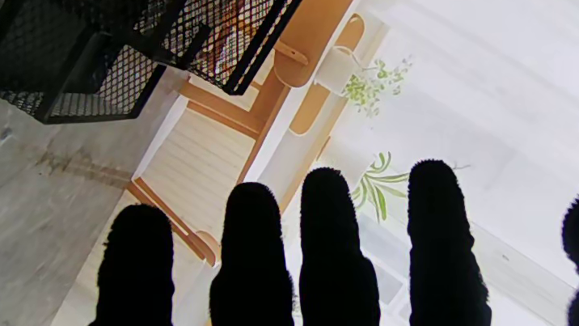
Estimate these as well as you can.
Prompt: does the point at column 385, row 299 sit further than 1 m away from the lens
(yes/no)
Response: no

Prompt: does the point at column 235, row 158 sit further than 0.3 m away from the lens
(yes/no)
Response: yes

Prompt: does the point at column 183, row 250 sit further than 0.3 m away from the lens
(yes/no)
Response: yes

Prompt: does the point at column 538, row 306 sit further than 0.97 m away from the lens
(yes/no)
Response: no

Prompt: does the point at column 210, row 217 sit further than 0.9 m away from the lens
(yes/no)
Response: no

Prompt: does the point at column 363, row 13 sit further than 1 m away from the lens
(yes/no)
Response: no

